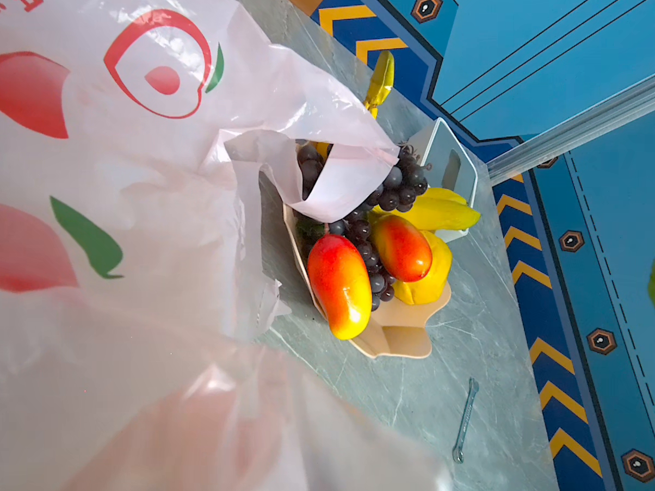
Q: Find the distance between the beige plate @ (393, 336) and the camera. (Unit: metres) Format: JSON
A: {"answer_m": 0.40}
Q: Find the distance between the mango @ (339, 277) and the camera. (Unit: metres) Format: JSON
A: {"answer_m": 0.30}
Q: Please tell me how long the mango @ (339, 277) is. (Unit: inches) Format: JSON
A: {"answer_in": 3}
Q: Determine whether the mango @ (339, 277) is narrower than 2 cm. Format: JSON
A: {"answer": false}
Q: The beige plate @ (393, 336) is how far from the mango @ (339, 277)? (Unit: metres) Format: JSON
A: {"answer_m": 0.14}
